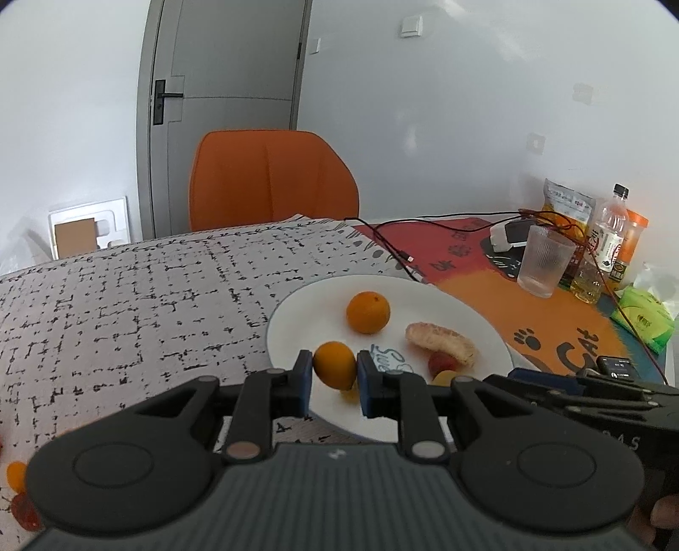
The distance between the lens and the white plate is 11.2 inches.
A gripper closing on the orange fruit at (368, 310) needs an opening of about 1.6 inches.
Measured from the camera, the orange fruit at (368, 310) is 11.3 inches away.
